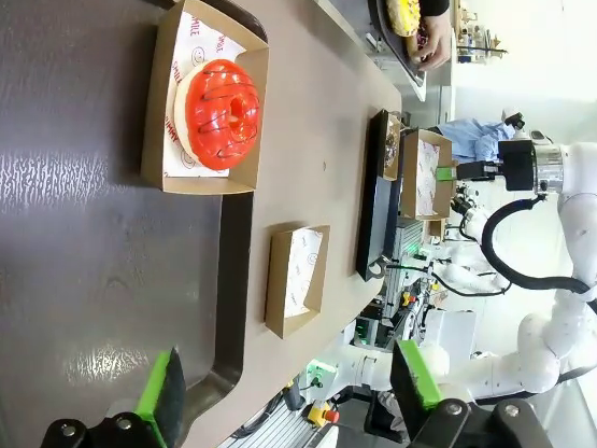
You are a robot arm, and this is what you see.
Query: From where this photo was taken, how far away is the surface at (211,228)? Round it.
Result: About 0.37 m.
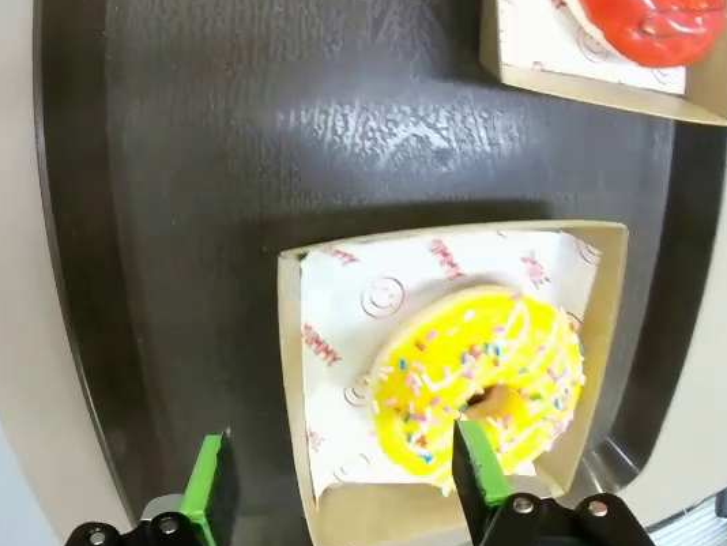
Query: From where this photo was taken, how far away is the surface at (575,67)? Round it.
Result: About 0.18 m.
